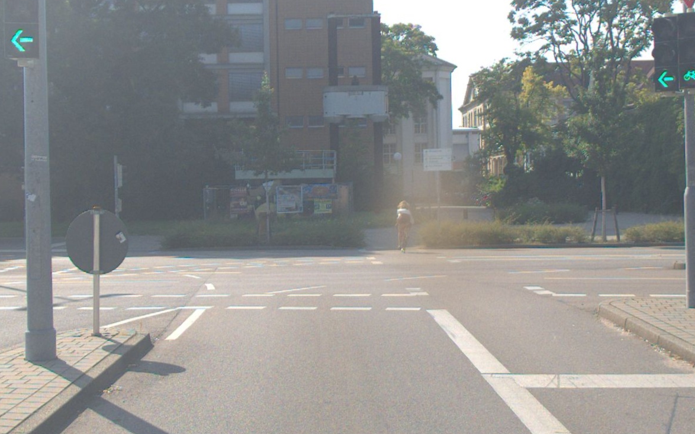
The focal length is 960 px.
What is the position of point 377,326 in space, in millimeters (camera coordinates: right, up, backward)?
(329, -1151, -10610)

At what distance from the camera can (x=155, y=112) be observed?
1827 inches

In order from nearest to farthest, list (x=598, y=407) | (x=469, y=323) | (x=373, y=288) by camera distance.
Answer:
(x=598, y=407), (x=469, y=323), (x=373, y=288)

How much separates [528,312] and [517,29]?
52834 millimetres

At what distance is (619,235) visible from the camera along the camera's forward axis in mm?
33217

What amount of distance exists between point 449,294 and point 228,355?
5454 millimetres

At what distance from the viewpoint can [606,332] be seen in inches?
393

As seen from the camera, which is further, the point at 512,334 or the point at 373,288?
the point at 373,288

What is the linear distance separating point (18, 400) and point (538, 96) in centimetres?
6802

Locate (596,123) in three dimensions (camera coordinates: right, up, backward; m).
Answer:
(8.61, 3.10, -33.19)

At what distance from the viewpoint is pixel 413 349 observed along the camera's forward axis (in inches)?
360

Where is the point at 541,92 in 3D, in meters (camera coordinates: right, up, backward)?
(13.55, 8.26, -66.64)

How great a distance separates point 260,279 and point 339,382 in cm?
1055

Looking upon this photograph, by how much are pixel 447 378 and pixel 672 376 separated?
1808 mm

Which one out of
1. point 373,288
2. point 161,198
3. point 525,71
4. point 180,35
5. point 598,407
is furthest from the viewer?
point 525,71

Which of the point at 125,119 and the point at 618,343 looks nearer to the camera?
the point at 618,343

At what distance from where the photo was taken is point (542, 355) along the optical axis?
8.81 meters

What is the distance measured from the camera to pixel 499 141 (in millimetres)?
72434

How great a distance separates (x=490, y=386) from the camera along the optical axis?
7463 millimetres

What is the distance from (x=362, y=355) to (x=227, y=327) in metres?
2.36

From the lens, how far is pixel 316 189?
148ft

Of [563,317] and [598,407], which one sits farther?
[563,317]

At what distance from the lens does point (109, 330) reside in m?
9.53
